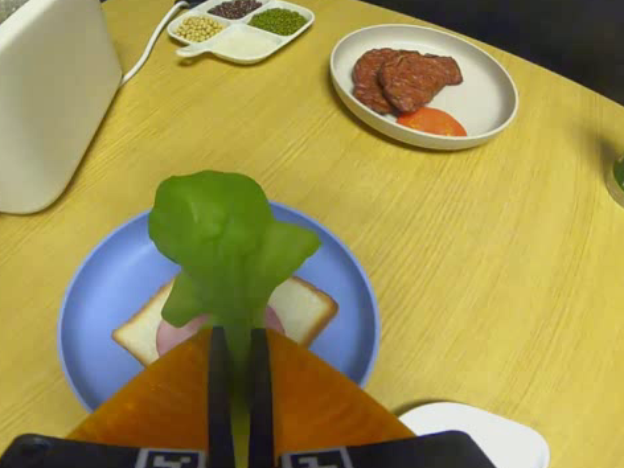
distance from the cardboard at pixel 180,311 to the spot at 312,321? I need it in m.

Not found

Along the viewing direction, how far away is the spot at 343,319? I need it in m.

0.273

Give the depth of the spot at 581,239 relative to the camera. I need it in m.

0.331

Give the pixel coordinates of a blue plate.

109,284

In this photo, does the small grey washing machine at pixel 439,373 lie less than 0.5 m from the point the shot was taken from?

Small grey washing machine not visible

